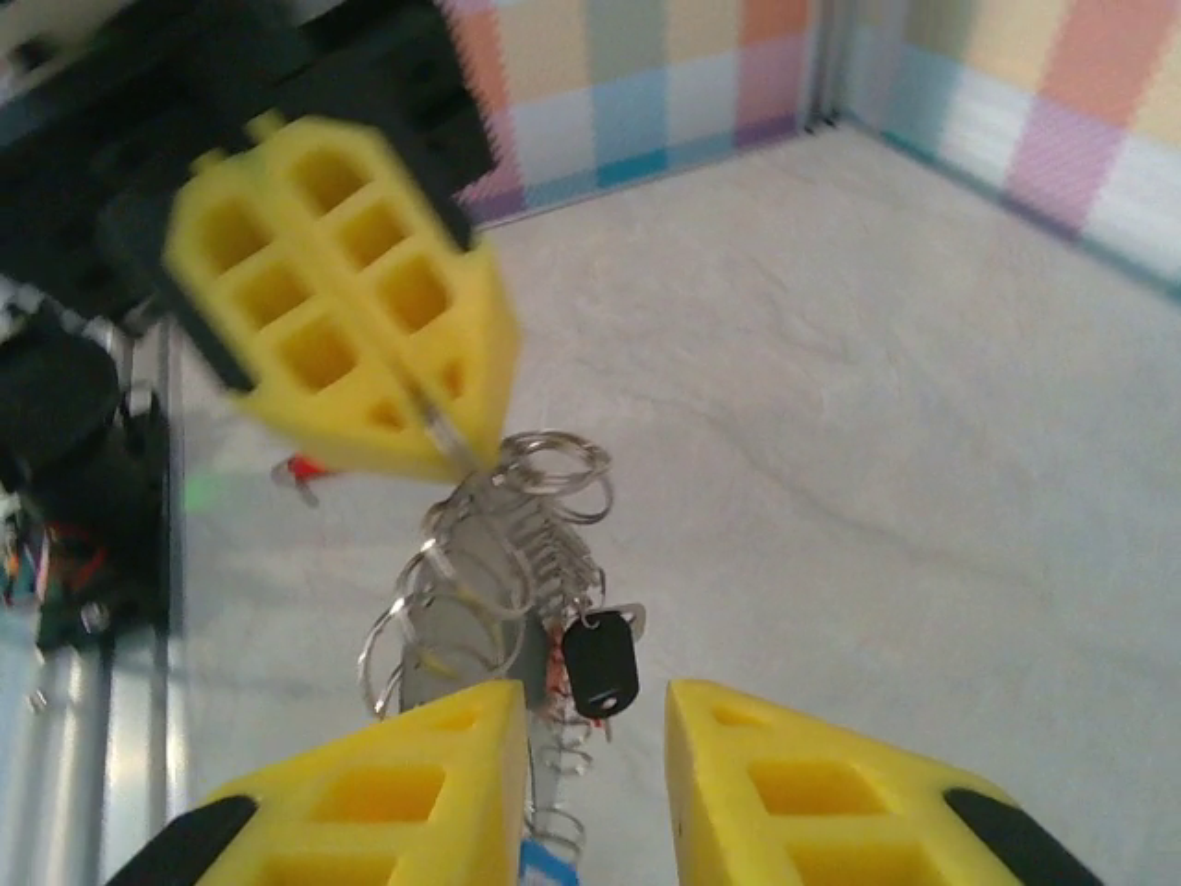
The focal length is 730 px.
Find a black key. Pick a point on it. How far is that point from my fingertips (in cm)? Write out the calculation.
Where the fingertips would meet: at (593, 719), depth: about 9.3 cm
Black key: at (600, 669), depth: about 13.3 cm
Ahead = object depth - fingertip depth = 13.3 - 9.3 = 4.0 cm
Right of the fingertips: about 0.2 cm
Down from the fingertips: about 0.6 cm
Straight-line distance = sqrt(ahead^2 + right^2 + down^2) = sqrt(4.0^2 + 0.2^2 + 0.6^2) = 4.0 cm
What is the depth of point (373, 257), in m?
0.126
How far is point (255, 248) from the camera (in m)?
0.125
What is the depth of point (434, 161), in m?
0.124
